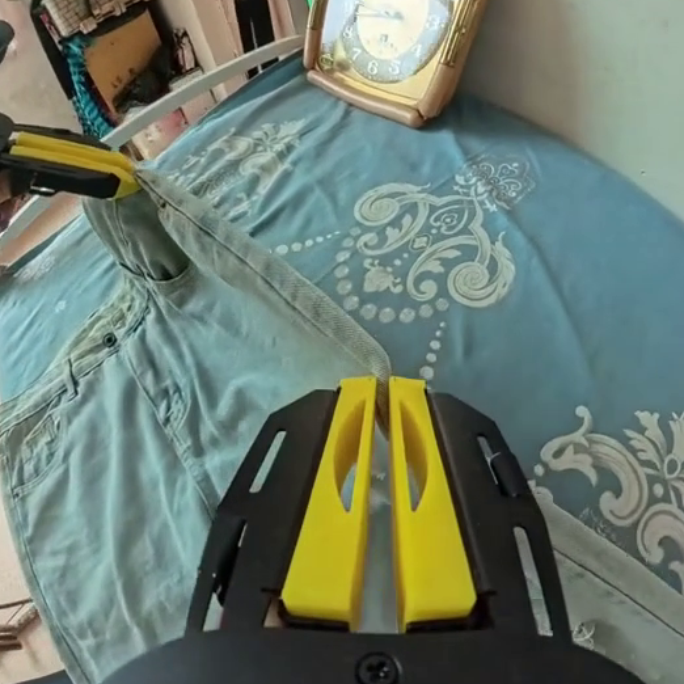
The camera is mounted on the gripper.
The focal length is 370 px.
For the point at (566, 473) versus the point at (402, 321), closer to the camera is the point at (566, 473).
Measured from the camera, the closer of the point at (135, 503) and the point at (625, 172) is the point at (135, 503).
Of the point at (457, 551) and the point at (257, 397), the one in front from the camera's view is the point at (457, 551).
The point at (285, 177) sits 56.5 cm from the camera.
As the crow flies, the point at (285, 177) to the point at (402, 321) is 33.3 cm.
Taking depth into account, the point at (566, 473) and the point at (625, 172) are 49.8 cm apart.
